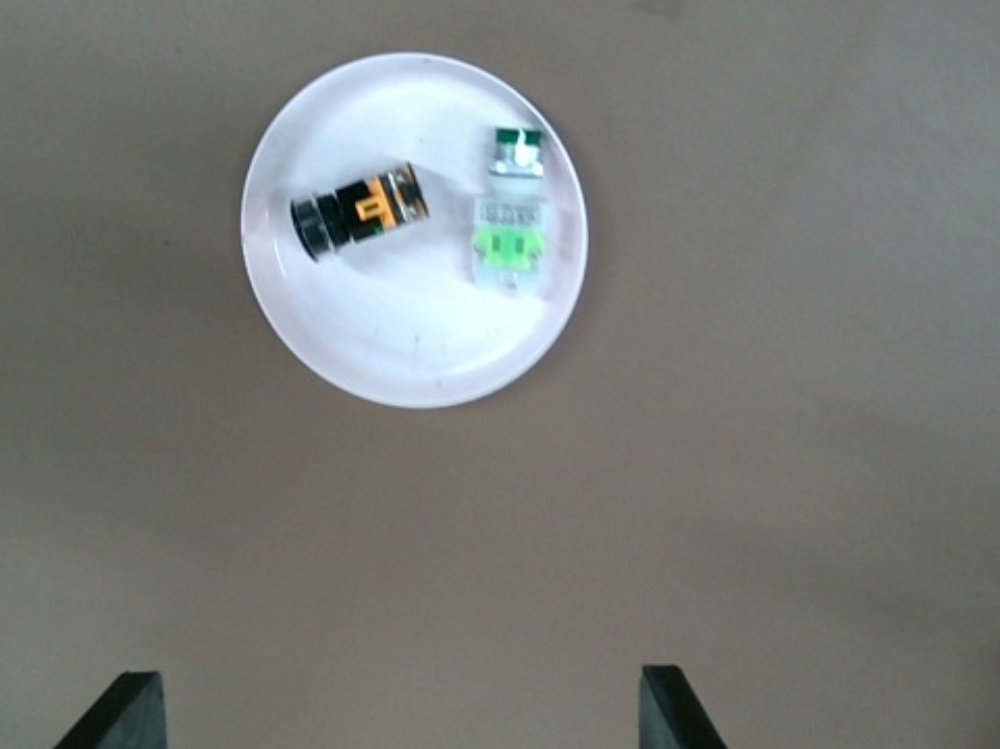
Looking at the white plate, how wide is it?
Answer:
About 18.4 centimetres across.
